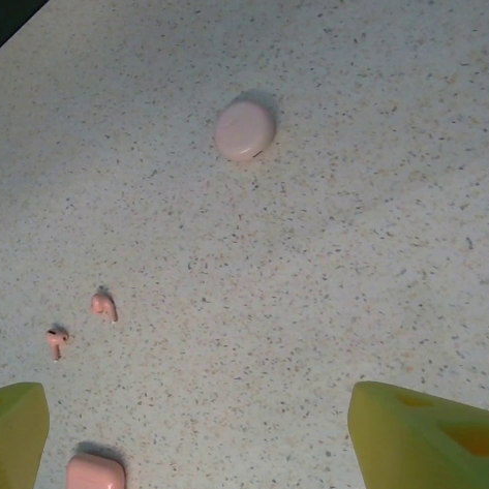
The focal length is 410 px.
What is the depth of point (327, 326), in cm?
29.0
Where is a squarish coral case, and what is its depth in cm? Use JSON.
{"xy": [94, 475], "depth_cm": 34.6}
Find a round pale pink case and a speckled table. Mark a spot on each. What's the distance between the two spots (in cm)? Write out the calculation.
Round pale pink case: at (245, 129), depth ≈ 31.8 cm
Speckled table: at (397, 269), depth ≈ 27.3 cm
Difference across the image ≈ 14.5 cm
Depth difference = 31.8 − 27.3 = 4.5 cm
Distance = √(difference across the image² + depth difference²) = √(14.5² + 4.5²) = 15.2 cm
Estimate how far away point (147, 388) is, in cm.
35.5
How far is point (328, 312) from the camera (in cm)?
29.1
